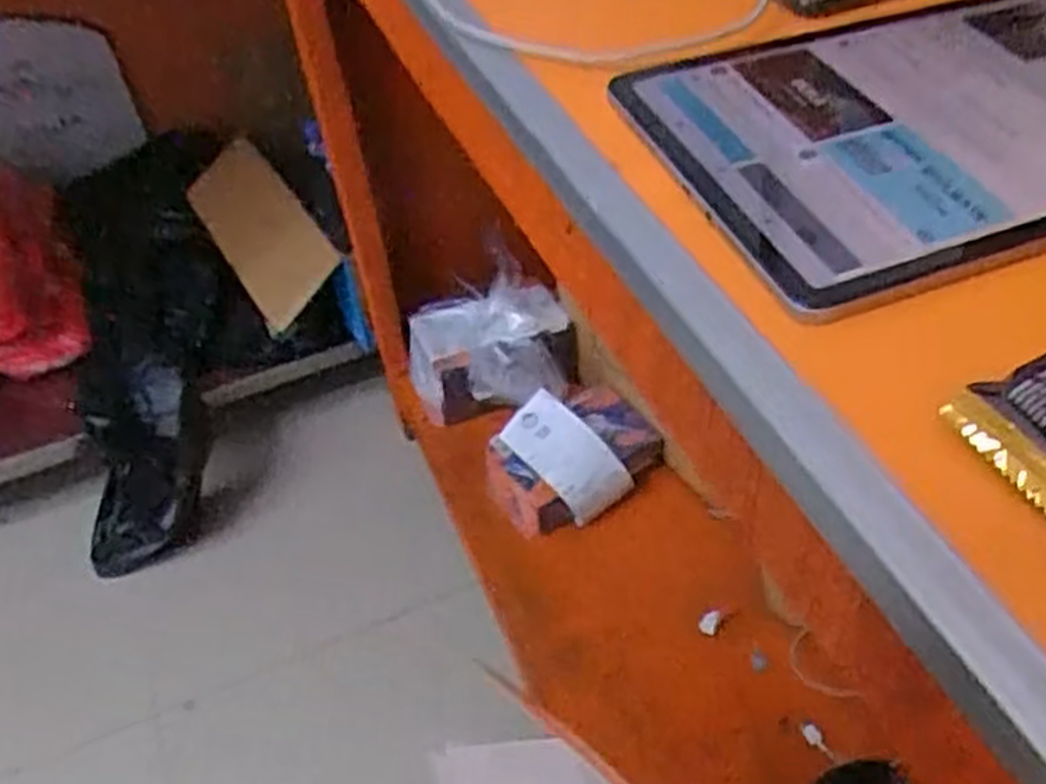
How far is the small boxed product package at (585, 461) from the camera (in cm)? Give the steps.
Edge pixels: (503, 511), (631, 402)
Physical size ≈ 20.1 cm
Size in the image = √((631 - 503)² + (511 - 402)²) = 168 px
Focal length ≈ 970 px
Depth = focal length · physical size / size in the image = 970 · 20.1 / 168 = 116.1 cm
